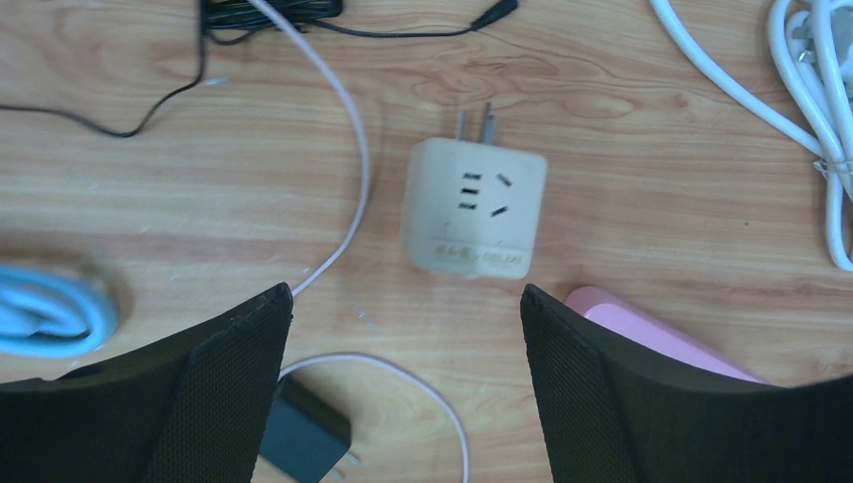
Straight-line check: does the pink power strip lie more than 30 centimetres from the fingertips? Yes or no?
no
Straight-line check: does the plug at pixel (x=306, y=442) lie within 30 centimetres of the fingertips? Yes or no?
yes
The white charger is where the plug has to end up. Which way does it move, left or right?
right
